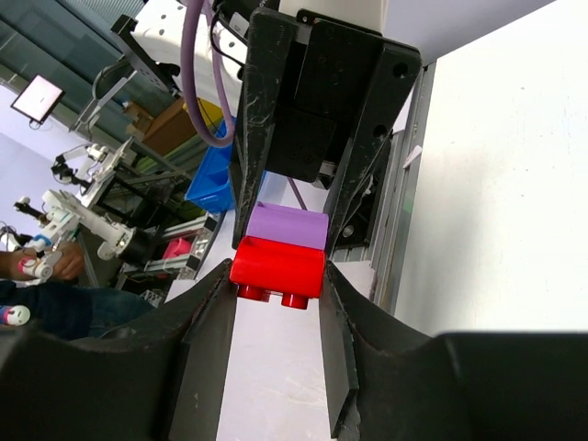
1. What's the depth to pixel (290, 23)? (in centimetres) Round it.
17 centimetres
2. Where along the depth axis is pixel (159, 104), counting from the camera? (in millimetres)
4720 millimetres
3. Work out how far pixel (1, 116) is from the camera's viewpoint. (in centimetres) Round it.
287 centimetres
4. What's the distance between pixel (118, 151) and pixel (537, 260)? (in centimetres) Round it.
283 centimetres
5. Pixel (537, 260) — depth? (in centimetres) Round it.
34 centimetres
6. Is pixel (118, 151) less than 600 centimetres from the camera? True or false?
true
